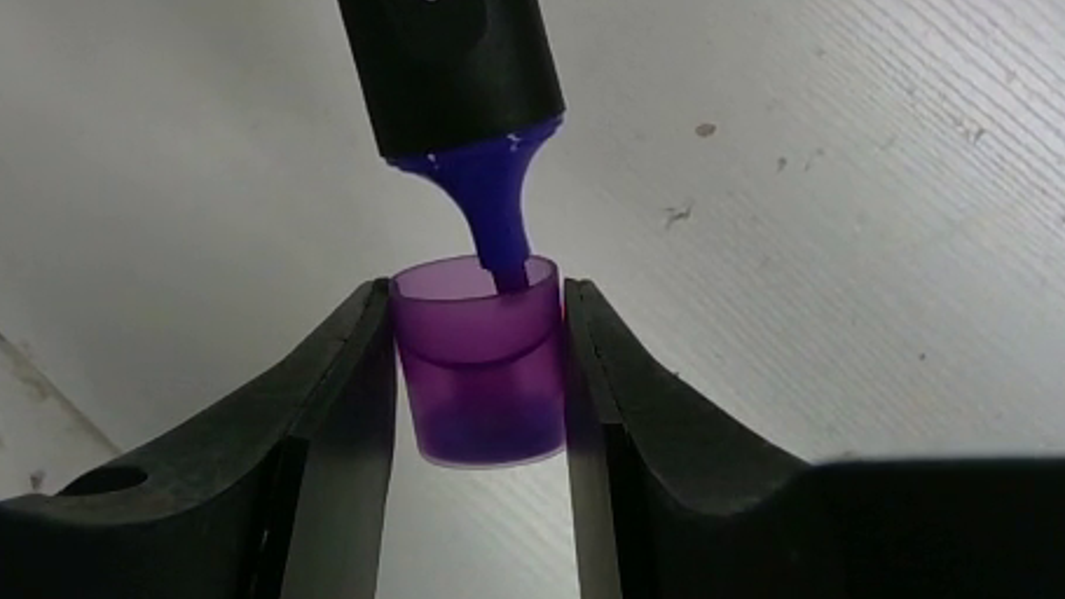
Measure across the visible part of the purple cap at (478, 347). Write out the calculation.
Actual size: about 3.2 cm
Edges: (473, 258), (485, 466)
Size in the image = sqrt((485 - 473)^2 + (466 - 258)^2) = 208 px
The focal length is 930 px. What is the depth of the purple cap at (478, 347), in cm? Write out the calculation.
Distance = focal length * actual size / size in the image = 930 * 3.2 / 208 = 14.3 cm
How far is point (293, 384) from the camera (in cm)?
10.0
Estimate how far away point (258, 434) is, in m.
0.087
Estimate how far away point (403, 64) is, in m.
0.123
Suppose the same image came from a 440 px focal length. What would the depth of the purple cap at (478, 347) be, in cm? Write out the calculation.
Distance = focal length * actual size / size in the image = 440 * 3.2 / 208 = 6.8 cm
